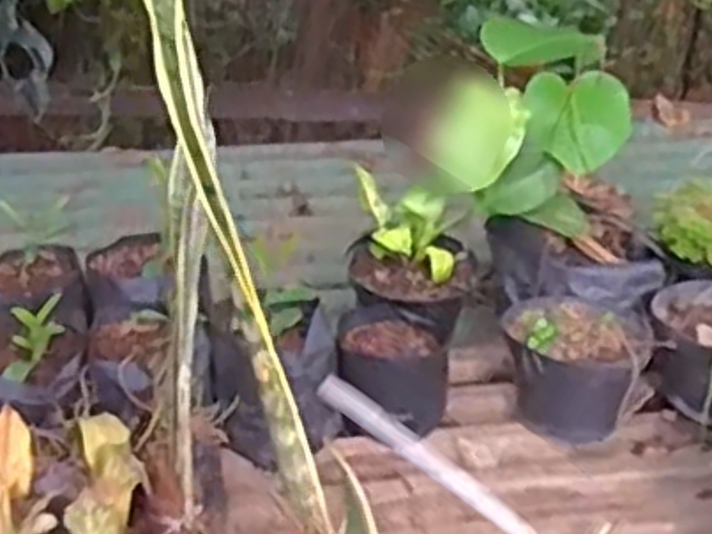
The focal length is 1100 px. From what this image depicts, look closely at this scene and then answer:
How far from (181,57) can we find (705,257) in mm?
1039

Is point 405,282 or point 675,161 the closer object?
point 405,282

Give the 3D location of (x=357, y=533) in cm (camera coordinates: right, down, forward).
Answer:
(-0.1, 27.5, 118.8)

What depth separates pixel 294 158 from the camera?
1955 millimetres

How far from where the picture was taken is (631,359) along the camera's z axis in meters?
1.273

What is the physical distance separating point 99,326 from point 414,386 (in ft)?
1.219

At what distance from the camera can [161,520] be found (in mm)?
1083

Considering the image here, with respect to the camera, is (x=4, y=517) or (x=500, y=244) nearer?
(x=4, y=517)

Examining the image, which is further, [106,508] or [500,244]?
[500,244]

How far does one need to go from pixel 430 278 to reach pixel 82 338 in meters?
0.444

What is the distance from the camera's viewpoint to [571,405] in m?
1.269

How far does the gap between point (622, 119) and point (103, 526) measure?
0.792 meters

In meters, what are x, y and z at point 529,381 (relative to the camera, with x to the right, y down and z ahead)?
(0.191, 0.124, 1.273)

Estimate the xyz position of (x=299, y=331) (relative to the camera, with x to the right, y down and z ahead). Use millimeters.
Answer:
(-68, 74, 1305)

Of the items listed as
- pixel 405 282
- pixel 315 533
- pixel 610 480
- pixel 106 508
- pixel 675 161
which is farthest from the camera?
pixel 675 161

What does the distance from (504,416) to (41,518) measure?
61.4 centimetres

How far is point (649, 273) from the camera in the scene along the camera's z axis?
1426mm

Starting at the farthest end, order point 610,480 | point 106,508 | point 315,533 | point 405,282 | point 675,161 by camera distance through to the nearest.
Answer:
point 675,161 → point 405,282 → point 610,480 → point 106,508 → point 315,533

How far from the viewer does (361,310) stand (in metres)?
1.376

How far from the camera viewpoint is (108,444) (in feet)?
3.528

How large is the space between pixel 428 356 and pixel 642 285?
0.310 m

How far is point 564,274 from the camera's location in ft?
4.694

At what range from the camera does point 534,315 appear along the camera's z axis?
4.243 feet
